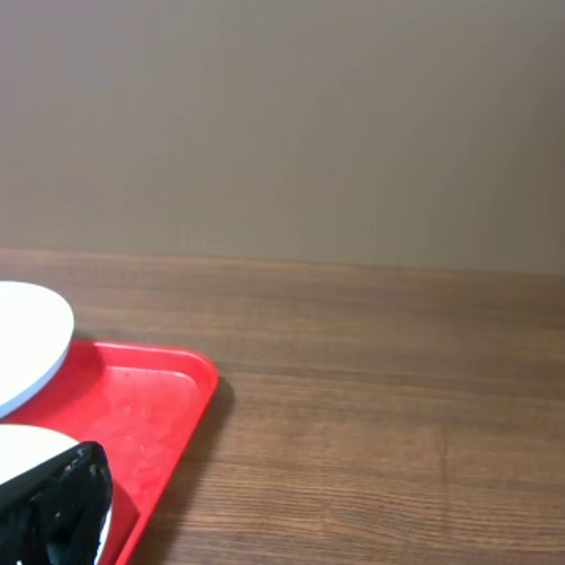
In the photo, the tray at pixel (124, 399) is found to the left of the gripper.
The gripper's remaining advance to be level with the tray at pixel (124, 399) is 9in.
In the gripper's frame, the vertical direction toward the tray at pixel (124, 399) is down.
